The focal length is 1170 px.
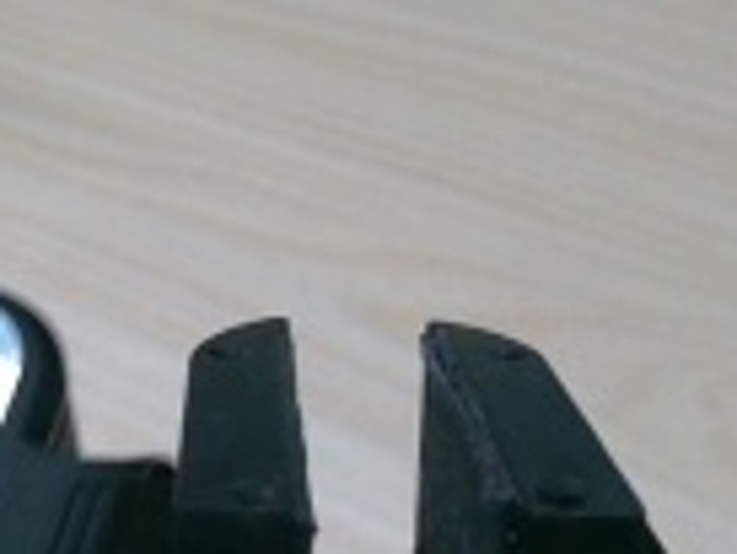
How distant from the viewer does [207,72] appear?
0.333 meters

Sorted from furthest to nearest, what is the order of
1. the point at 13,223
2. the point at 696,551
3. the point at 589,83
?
1. the point at 589,83
2. the point at 13,223
3. the point at 696,551

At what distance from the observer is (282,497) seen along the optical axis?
0.248ft

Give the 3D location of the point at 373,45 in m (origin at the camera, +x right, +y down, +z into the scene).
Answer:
(0.001, -0.067, 0.346)

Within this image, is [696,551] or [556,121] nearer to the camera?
[696,551]

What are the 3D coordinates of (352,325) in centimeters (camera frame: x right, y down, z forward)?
(-0.4, 1.1, 26.6)

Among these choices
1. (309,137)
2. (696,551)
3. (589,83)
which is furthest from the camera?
(589,83)

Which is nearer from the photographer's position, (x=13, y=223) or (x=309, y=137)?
(x=13, y=223)

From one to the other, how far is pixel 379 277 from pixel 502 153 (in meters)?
0.058

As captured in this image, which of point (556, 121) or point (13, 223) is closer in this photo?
point (13, 223)

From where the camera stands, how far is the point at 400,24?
354mm

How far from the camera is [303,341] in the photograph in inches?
10.29

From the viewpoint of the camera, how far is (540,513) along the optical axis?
7.6 cm

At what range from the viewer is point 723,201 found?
302mm

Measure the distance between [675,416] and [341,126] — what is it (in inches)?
4.73

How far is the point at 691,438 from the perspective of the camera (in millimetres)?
247

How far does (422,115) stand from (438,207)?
37 mm

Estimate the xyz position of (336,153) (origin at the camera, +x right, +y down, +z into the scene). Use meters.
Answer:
(-0.009, -0.032, 0.310)

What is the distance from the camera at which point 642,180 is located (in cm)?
30.7

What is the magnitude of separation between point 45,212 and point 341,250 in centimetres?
7.5

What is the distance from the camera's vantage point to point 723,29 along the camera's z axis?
35.8 cm

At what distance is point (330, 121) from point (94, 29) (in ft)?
0.272

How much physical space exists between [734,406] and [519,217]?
0.071m
